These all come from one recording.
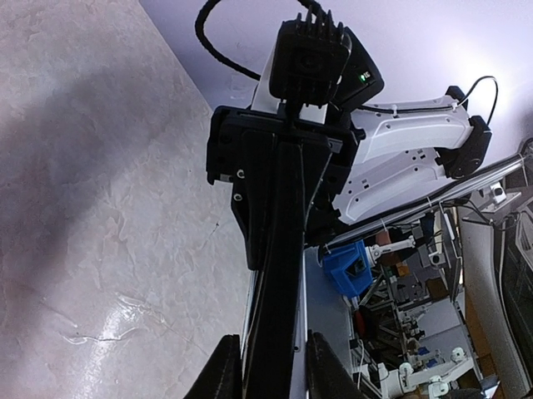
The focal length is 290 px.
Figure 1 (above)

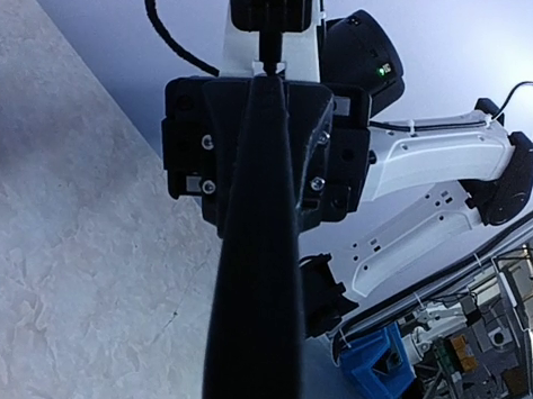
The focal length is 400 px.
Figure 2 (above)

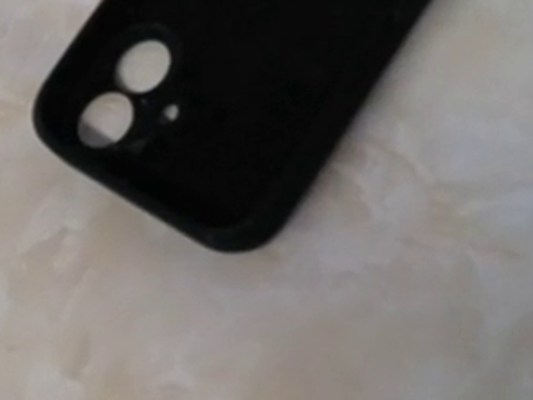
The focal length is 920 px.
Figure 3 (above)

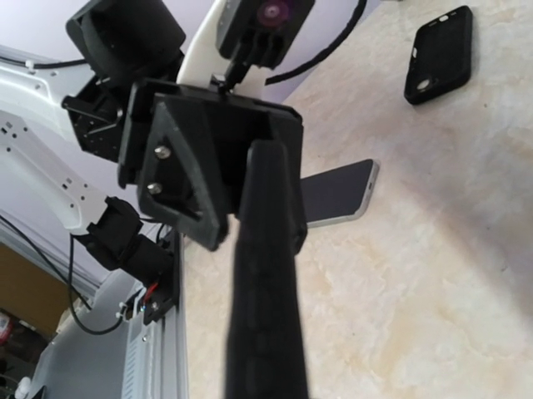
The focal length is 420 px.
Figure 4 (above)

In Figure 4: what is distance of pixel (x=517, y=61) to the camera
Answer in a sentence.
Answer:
The estimated depth of pixel (x=517, y=61) from the camera is 34.4 centimeters.
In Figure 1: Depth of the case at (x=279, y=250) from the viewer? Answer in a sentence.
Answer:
The depth at the case at (x=279, y=250) is 10.1 centimeters.
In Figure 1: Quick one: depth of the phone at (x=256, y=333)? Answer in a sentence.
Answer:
The phone at (x=256, y=333) has a depth from the camera of 7.7 centimeters.
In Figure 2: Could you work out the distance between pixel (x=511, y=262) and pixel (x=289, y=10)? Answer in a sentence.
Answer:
The Euclidean distance from pixel (x=511, y=262) to pixel (x=289, y=10) measures 74.3 centimeters.
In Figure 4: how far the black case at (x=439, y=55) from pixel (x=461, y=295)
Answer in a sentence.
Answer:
A string stretched from the black case at (x=439, y=55) to pixel (x=461, y=295) would measure 29.9 centimeters.
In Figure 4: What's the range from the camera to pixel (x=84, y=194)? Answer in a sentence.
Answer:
Pixel (x=84, y=194) is at a depth of 53.6 centimeters.
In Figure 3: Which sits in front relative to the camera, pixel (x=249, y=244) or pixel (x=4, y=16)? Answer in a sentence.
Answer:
Of pixel (x=4, y=16) and pixel (x=249, y=244), the one nearer the lens is pixel (x=249, y=244).
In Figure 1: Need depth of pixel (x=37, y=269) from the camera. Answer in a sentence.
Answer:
The distance from the camera to pixel (x=37, y=269) is 16.2 centimeters.
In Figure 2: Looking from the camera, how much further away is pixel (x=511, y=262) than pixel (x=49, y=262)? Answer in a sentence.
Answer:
Pixel (x=511, y=262) is more remote from the camera than pixel (x=49, y=262) by 38.9 centimeters.
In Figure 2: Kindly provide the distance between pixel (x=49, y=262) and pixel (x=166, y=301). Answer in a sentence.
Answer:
Measured point to point, pixel (x=49, y=262) and pixel (x=166, y=301) are 15.2 centimeters apart.
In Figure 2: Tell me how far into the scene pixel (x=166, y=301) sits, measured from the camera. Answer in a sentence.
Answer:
Measured from the camera, pixel (x=166, y=301) is 41.6 centimeters away.
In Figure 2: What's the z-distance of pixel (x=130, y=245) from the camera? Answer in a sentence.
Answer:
Looking through the camera, pixel (x=130, y=245) is about 41.4 centimeters away.
